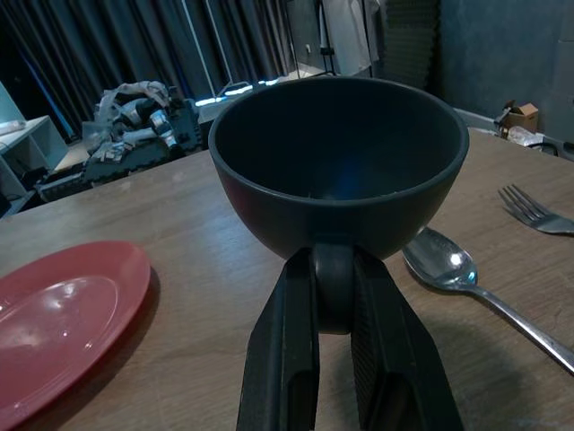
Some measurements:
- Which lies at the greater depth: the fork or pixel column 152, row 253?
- Pixel column 152, row 253.
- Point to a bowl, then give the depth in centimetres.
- column 340, row 157, 17.5 cm
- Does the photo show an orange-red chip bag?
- No.
